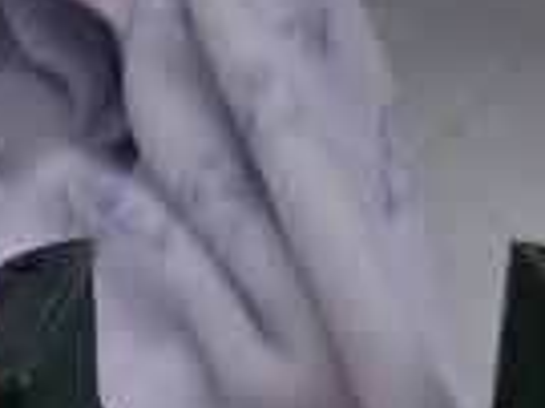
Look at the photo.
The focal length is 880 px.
Camera distance of pixel (x=82, y=187) in m? Roughly is fine. Number only.
0.17
Along the viewing direction, how far away is pixel (x=147, y=6) in m? Roughly is fine. Number only.
0.17
Does pixel (x=191, y=216) appear closer to the camera than pixel (x=66, y=304) in this picture?
No.
depth of pixel (x=2, y=159)
(Unit: m) Roughly is fine. Number only.
0.18
